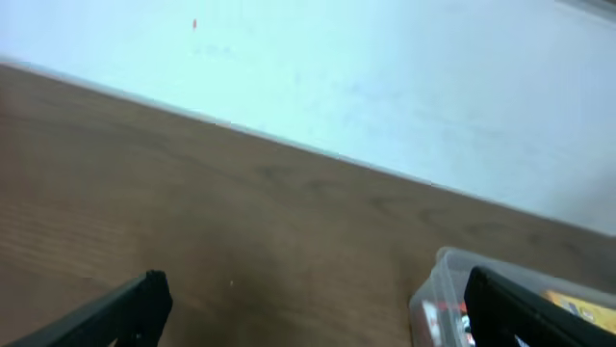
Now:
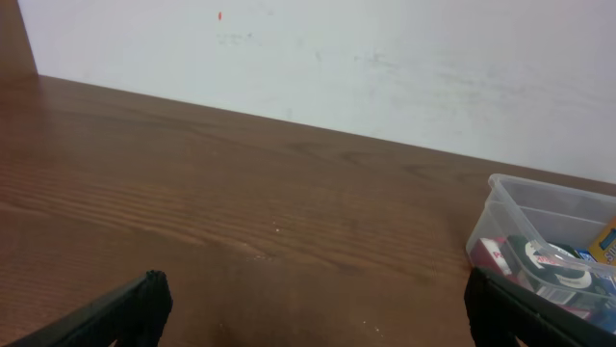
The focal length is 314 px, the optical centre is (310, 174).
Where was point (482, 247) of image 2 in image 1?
[422, 311]
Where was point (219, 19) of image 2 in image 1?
[194, 27]
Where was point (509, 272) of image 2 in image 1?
[440, 343]
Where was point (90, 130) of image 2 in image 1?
[47, 145]
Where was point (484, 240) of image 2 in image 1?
[425, 303]
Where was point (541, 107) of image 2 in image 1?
[509, 151]
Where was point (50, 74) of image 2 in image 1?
[3, 61]
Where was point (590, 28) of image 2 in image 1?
[565, 86]
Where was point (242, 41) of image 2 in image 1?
[216, 55]
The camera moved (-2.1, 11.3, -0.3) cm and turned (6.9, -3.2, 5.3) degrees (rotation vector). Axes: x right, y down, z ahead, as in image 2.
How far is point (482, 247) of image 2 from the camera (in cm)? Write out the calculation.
Match in image 1: (422, 311)
Lens distortion: small
Corrected for the turn = (422, 311) rotated by (-6.9, 3.2, -5.3) degrees = (465, 350)
Parallax in y = 350 - 247 = 103 px
Pixels from centre = 350 - 174 = 176 px
Depth = (focal length * move down - pixels from centre * move ahead) / parallax = (314 * 11.3 - 176 * (-0.3)) / 103 = (3548.2 - (-52.8)) / 103 = 3601 / 103 = 35.0 cm
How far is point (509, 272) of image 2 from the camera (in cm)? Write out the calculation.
Match in image 1: (440, 343)
Lens distortion: small
Corrected for the turn = (440, 343) rotated by (-6.9, 3.2, -5.3) degrees = (491, 386)
Parallax in y = 386 - 272 = 114 px
Pixels from centre = 386 - 174 = 212 px
Depth = (focal length * move down - pixels from centre * move ahead) / parallax = (314 * 11.3 - 212 * (-0.3)) / 114 = (3548.2 - (-63.6)) / 114 = 3611.8 / 114 = 31.7 cm
